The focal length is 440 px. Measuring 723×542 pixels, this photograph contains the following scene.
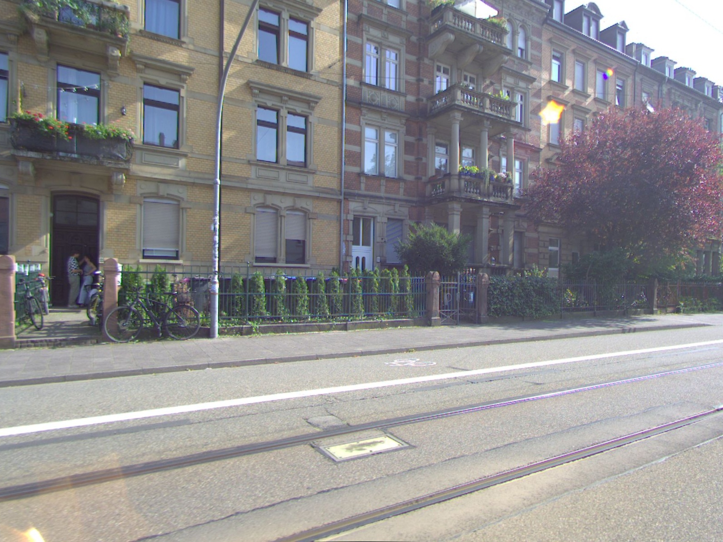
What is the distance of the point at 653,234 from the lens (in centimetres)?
1781

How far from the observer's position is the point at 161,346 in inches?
337

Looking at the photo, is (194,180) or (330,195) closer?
(194,180)

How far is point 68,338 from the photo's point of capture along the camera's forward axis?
8.54 metres

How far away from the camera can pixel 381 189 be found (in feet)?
64.2

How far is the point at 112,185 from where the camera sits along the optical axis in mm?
13966

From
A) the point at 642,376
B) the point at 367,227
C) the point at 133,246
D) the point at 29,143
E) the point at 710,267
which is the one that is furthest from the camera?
the point at 710,267

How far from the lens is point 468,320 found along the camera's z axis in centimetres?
1391

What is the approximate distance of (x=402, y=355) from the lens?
8548mm

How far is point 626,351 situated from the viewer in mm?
9087

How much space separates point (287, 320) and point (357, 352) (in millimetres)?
2599

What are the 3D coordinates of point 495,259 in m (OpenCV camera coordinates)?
(7.07, -0.57, 23.31)

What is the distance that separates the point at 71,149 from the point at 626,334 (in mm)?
16374

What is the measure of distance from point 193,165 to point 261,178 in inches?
93.7

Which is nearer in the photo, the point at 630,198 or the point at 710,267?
the point at 630,198

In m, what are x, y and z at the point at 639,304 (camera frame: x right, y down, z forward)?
(12.15, 1.40, 19.33)

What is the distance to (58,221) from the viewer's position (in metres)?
17.5

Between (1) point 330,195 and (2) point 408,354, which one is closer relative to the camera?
(2) point 408,354

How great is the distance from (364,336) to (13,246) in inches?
423

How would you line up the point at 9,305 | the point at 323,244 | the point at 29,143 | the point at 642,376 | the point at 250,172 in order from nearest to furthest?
the point at 642,376
the point at 9,305
the point at 29,143
the point at 250,172
the point at 323,244

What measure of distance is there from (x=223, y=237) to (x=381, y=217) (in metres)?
6.88

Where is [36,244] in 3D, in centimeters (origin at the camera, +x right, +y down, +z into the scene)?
(-965, -75, 1330)

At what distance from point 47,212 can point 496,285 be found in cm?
1455
